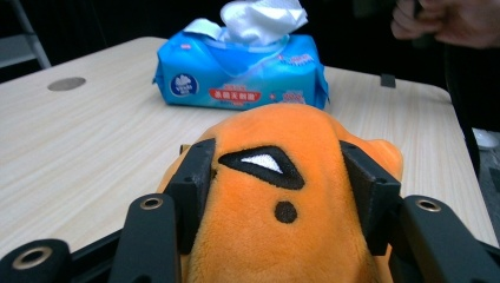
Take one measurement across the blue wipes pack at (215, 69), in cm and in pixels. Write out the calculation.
Real size ≈ 19.5 cm
Edges: (157, 67), (323, 74)
Apparent size = √((323 − 157)² + (74 − 67)²) = 166 px
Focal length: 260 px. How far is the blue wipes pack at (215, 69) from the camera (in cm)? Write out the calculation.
Distance = focal length × real size ÷ apparent size = 260 × 19.5 ÷ 166 = 30.5 cm
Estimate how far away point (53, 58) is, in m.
2.031
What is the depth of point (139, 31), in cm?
122.0
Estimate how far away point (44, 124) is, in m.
0.294
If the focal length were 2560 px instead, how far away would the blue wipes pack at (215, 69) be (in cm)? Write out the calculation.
Distance = focal length × real size ÷ apparent size = 2560 × 19.5 ÷ 166 = 300.7 cm
